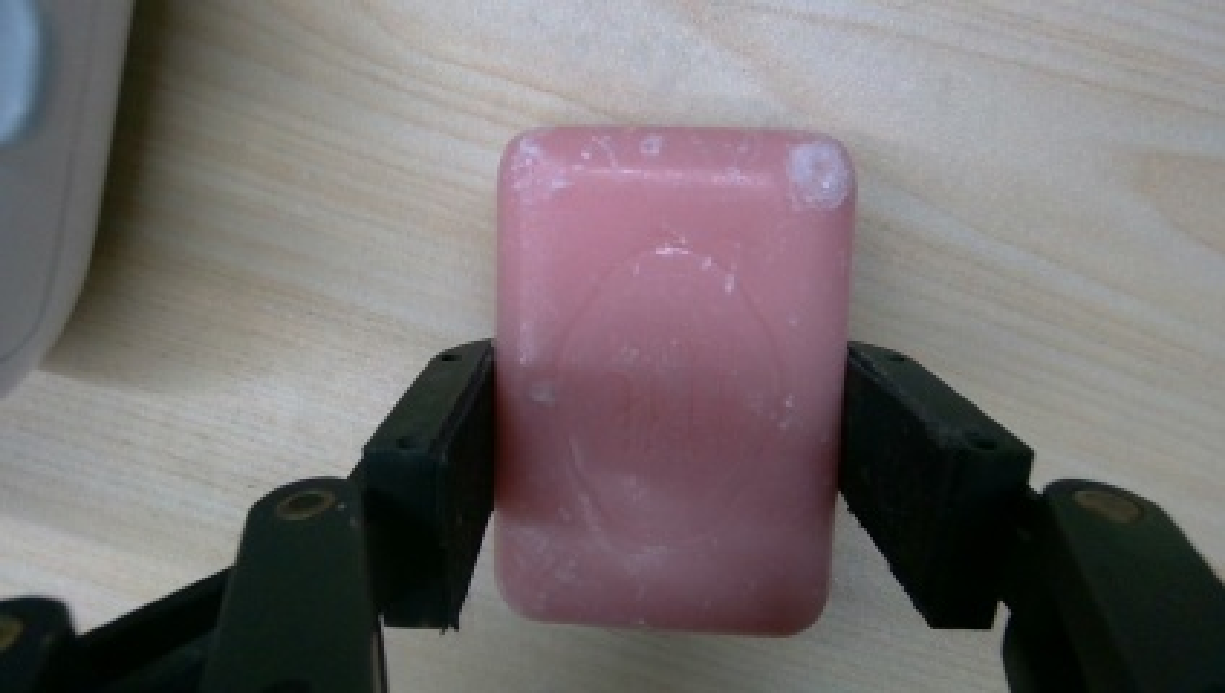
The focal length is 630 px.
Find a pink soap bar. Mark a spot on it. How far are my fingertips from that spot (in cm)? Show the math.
Where the fingertips would meet: at (661, 382), depth ≈ 11.2 cm
Pink soap bar: at (665, 376), depth ≈ 8.0 cm
Ahead = object depth − fingertip depth = 8.0 − 11.2 = -3.2 cm
Right of the fingertips ≈ -0.2 cm
Down from the fingertips ≈ -0.3 cm
Total distance = √(ahead² + right² + down²) = √((-3.2)² + (-0.2)² + (-0.3)²) = 3.2 cm
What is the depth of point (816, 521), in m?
0.08
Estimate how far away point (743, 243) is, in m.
0.08
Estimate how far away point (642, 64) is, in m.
0.11
